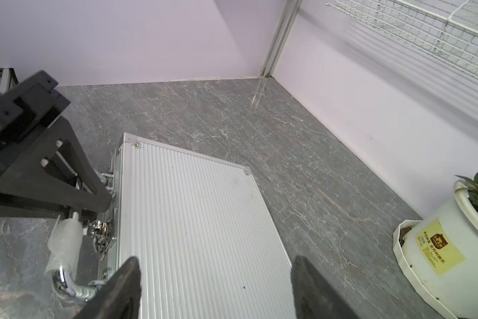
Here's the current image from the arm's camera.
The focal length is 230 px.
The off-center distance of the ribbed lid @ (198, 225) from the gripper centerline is 1.0 inches left.
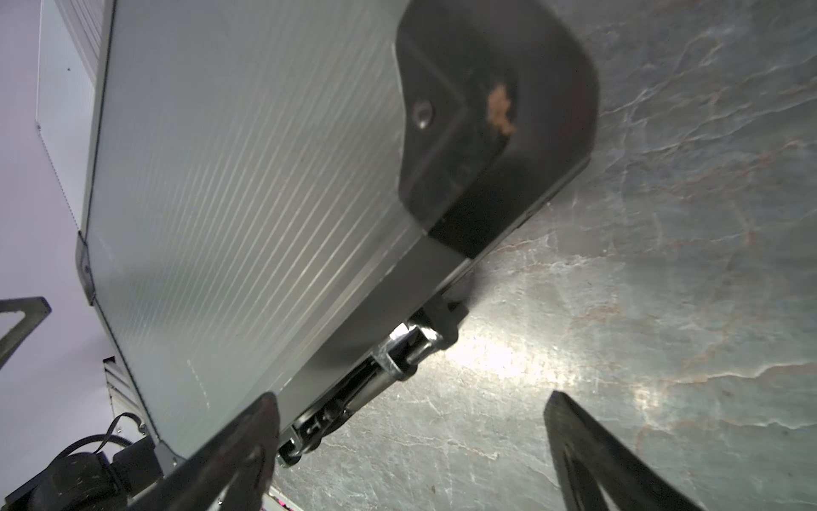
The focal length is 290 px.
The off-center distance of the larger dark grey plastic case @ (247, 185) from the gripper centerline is 2.5 inches left.
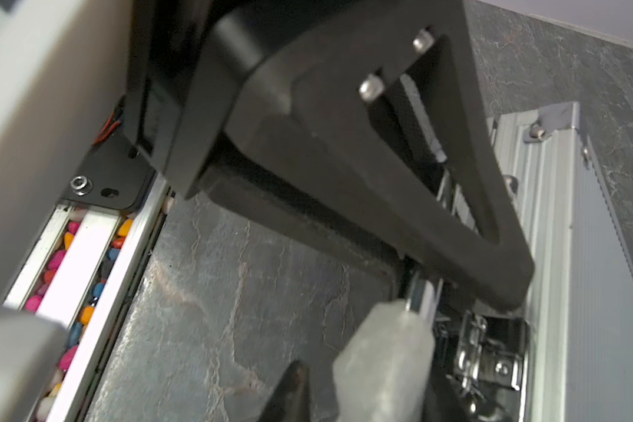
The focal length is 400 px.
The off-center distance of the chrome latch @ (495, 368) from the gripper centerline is 1.3 inches right.
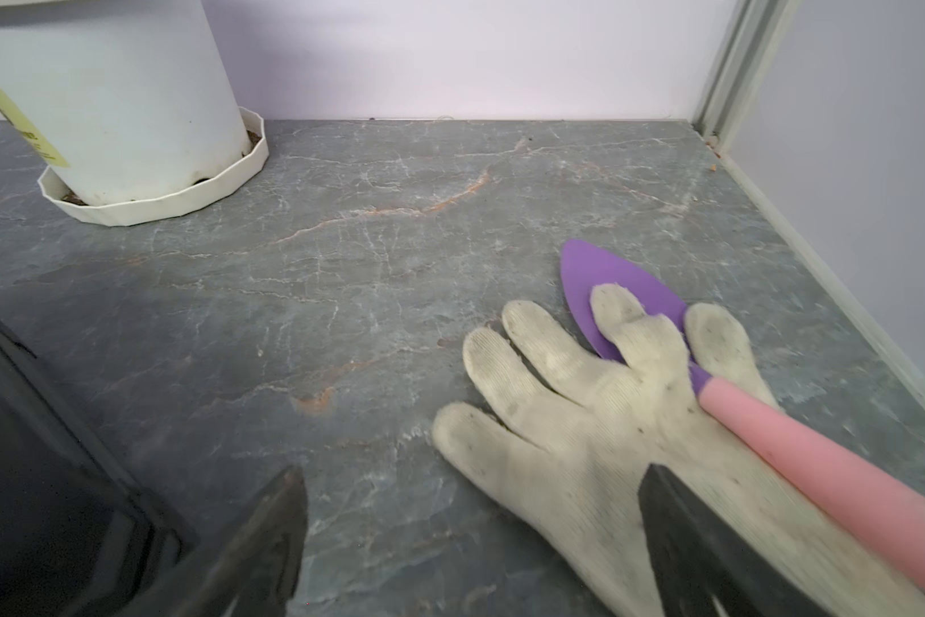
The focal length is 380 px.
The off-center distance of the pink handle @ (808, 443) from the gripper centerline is 5.3 inches right.
